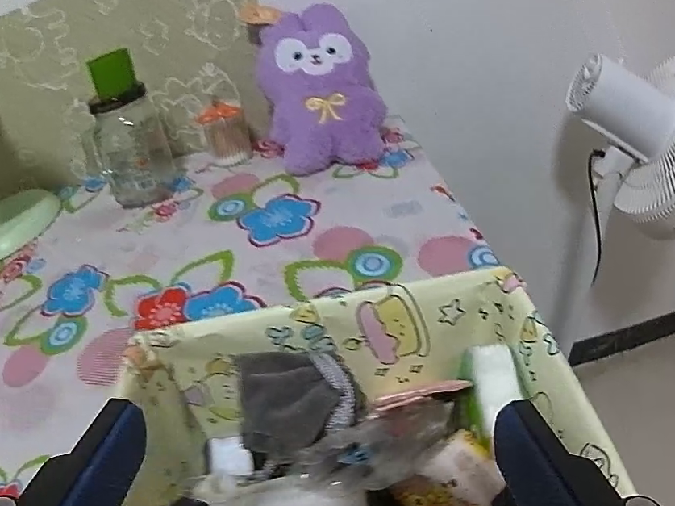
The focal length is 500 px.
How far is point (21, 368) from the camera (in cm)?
37.4
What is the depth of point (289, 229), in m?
0.477
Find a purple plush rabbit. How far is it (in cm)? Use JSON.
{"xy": [329, 110], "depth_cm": 53.5}
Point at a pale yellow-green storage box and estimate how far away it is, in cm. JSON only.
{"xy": [401, 336], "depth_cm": 24.4}
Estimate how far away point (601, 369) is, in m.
1.108
